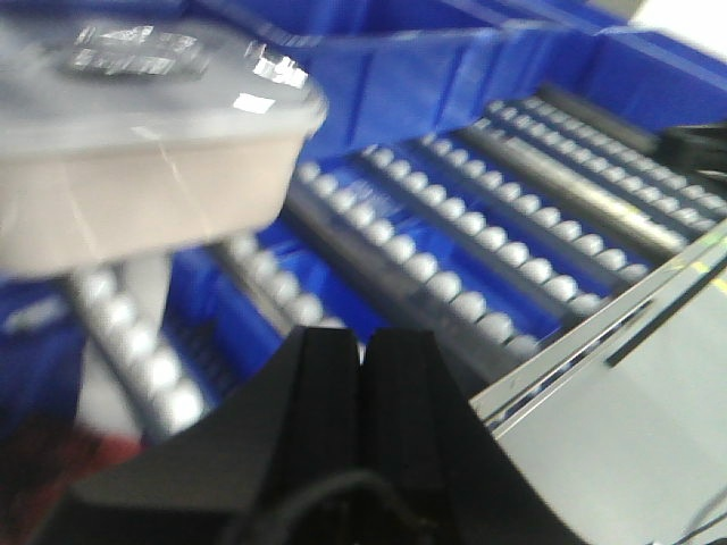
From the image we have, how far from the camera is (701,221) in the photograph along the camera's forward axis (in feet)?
2.912

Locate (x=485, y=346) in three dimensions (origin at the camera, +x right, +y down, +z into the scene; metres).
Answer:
(0.125, 0.091, 0.512)

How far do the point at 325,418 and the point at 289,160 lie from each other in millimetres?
446

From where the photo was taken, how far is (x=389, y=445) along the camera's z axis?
0.084 m

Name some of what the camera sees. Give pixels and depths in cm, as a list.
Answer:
- white bin [136,194]: 43.9 cm

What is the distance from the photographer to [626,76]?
112.2 cm

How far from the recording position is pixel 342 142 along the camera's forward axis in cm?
80.4

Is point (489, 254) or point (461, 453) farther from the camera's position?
point (489, 254)

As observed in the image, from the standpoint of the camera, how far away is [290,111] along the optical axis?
0.484 m

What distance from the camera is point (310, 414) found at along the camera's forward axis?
92 mm

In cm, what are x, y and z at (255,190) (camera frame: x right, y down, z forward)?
(-8.5, -5.1, 51.5)

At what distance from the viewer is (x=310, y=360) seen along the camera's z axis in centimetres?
10.8

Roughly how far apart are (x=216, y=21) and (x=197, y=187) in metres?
0.264

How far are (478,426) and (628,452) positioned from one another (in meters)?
1.530

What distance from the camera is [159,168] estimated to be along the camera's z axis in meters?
0.433

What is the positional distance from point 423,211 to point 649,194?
0.426 meters

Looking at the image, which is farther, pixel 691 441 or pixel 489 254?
pixel 691 441

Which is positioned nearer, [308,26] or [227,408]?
[227,408]
